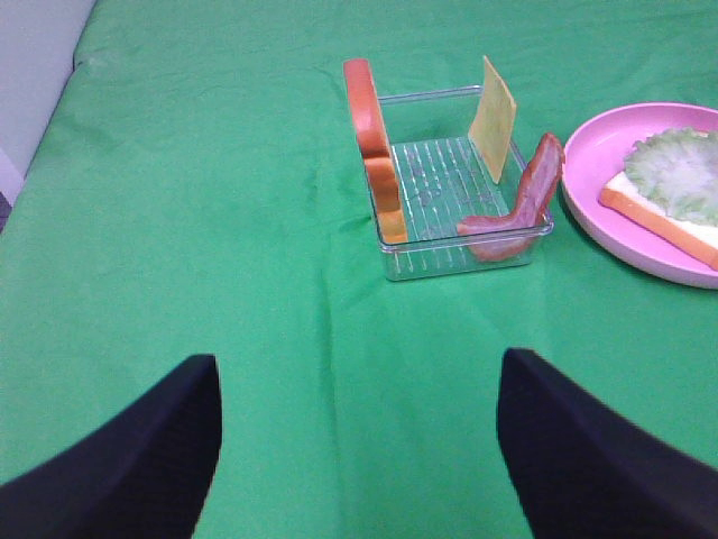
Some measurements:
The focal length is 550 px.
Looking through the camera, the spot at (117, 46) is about 27.8 inches away.
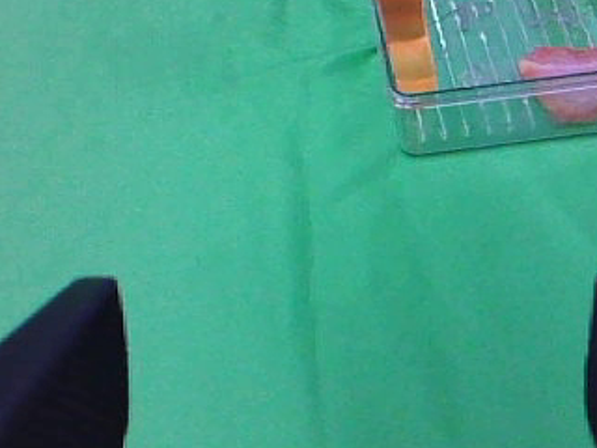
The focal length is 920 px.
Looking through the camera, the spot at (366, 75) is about 18.7 inches away.
